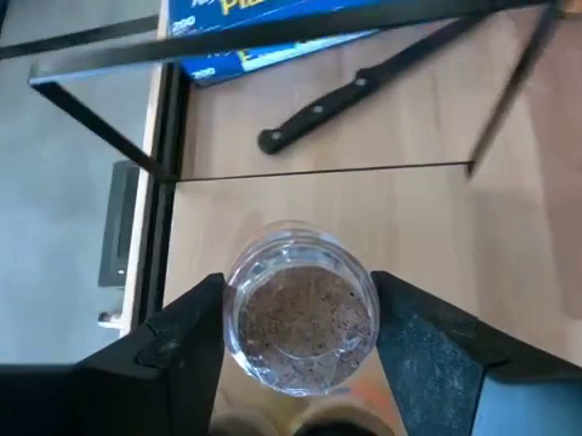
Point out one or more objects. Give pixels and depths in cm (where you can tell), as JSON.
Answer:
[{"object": "clear spice jar", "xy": [298, 317]}, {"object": "shelf board", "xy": [361, 230], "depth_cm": 25.0}]

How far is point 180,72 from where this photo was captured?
35.4 centimetres

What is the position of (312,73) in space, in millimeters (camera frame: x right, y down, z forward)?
(18, -126, 344)

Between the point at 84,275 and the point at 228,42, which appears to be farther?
the point at 84,275

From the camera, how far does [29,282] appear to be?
1.299 meters

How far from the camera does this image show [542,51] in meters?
0.302

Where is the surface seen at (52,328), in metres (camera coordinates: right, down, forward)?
(-0.781, 0.363, 1.227)

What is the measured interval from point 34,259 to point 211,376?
1542 mm

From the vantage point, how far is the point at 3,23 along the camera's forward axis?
175.3 cm

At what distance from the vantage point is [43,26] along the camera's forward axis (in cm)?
168.0

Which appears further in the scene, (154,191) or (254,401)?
(154,191)

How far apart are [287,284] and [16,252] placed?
1.608 m

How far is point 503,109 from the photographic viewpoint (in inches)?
11.54

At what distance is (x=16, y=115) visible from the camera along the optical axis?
5.068 ft

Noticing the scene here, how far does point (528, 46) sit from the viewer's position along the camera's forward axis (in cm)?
30.1

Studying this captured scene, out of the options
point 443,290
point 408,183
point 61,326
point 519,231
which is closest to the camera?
point 443,290

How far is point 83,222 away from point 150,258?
1172mm

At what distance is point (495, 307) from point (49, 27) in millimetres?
2067
